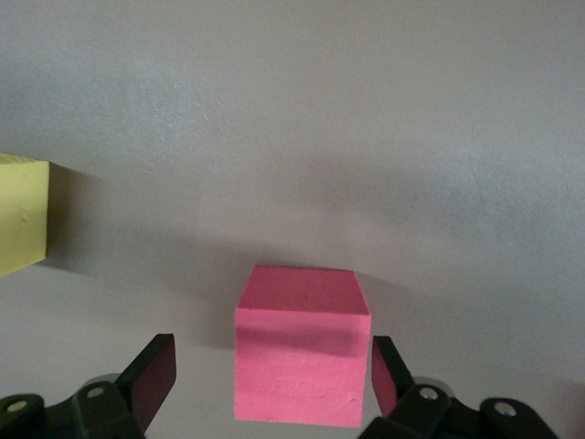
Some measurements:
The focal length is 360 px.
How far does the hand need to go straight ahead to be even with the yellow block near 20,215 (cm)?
3.6 cm forward.
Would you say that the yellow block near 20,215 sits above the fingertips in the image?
Yes.
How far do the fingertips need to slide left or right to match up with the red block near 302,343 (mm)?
Close to 13 mm to the right.
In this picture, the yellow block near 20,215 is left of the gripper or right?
Left, that's it.
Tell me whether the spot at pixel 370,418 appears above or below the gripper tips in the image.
In the image, the spot at pixel 370,418 is below the gripper tips.
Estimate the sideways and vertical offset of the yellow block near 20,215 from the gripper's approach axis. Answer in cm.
Move 14.2 cm to the left and 6.4 cm up.
